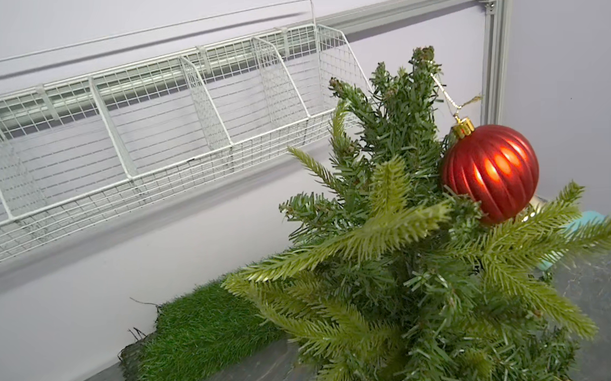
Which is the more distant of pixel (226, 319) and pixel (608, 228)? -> pixel (226, 319)
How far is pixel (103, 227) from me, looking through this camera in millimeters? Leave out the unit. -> 597
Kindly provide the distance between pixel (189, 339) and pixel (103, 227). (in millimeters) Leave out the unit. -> 208
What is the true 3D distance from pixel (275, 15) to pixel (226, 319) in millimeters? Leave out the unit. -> 452
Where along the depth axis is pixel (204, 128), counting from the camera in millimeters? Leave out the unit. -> 607
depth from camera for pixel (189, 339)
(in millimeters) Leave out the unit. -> 555
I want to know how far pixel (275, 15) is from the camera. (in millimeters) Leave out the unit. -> 595
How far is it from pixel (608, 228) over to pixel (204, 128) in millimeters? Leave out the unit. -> 540
